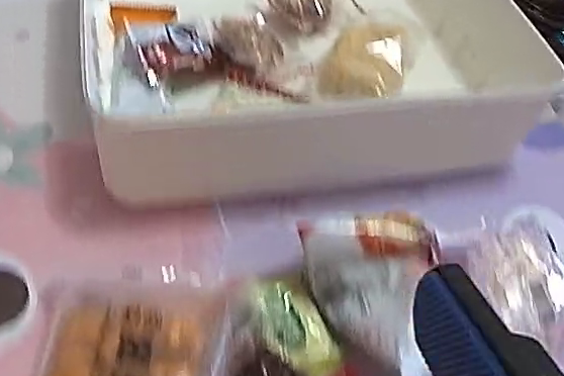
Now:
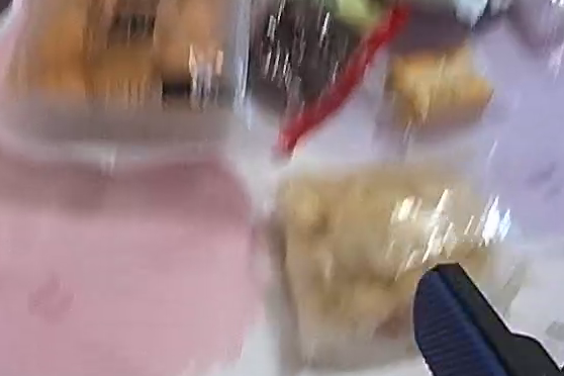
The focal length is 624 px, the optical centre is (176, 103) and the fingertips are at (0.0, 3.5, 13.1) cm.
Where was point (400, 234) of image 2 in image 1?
out of view
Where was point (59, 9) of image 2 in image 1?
[68, 352]
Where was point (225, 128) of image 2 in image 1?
out of view
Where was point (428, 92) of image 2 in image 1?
out of view
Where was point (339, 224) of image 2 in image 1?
out of view
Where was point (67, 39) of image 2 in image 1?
out of view
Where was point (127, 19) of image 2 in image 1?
out of view
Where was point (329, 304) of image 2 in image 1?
out of view
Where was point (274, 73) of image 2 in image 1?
out of view
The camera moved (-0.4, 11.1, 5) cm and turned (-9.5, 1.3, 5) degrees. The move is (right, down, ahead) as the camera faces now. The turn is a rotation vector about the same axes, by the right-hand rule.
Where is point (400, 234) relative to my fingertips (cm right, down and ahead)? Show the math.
Match in image 1: out of view, so can't triangulate
Estimated depth ≈ 19.4 cm
Right of the camera ≈ 7.5 cm
Down from the camera ≈ 4.3 cm
Offset = (right, down, depth) − fingertips = (7.5, 4.3, 19.4) − (0.0, 3.5, 13.1) = (7.5, 0.8, 6.3) cm
Would closing now pinch that exact spot? no
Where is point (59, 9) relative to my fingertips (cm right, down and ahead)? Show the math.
Match in image 1: (68, 352)
Lens distortion: too large to triangulate
Estimated depth ≈ 23.0 cm
Right of the camera = (x − centre x) × depth / focal length = (59 − 176) × 23.0 / 624 = -4.3 cm
Down from the camera = (y − centre y) × depth / focal length = (9 − 103) × 23.0 / 624 = -3.5 cm
Offset = (right, down, depth) − fingertips = (-4.3, -3.5, 23.0) − (0.0, 3.5, 13.1) = (-4.3, -7.0, 9.9) cm
Would closing now pinch that exact spot? no
